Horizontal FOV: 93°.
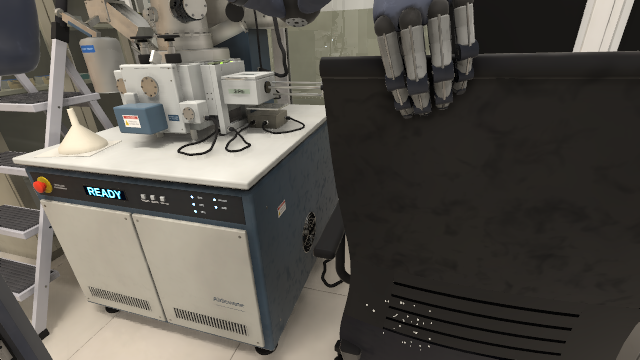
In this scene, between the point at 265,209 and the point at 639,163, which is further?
the point at 265,209

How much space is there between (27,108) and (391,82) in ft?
4.918

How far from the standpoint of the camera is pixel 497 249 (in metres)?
0.387

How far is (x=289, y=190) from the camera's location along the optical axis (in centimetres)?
108.5

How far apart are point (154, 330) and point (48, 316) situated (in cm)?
52.3

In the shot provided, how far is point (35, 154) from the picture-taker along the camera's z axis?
41.64 inches

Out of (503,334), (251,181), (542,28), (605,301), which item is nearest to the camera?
(605,301)

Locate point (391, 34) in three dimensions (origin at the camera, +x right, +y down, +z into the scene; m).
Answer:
(0.058, -0.117, 0.247)

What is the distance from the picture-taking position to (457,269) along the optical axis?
0.428 metres

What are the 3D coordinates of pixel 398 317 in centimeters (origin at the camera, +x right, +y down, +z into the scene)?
(13.6, 23.9, 53.2)

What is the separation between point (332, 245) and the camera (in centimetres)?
70.1

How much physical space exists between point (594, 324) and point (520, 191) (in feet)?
0.886

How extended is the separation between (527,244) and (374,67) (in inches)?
11.16

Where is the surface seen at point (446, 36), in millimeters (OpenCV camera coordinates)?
(97, -110, 235)

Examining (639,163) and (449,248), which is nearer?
(639,163)

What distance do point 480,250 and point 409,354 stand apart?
0.961 feet

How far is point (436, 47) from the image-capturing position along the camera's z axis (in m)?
0.239

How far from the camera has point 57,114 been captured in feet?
4.019

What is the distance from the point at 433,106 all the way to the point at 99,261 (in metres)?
1.315

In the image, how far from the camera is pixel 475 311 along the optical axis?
46.4cm

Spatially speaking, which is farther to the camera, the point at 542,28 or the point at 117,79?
the point at 117,79

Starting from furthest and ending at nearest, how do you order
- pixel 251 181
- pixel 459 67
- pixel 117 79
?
1. pixel 117 79
2. pixel 251 181
3. pixel 459 67

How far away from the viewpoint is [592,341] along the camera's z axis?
0.447 m
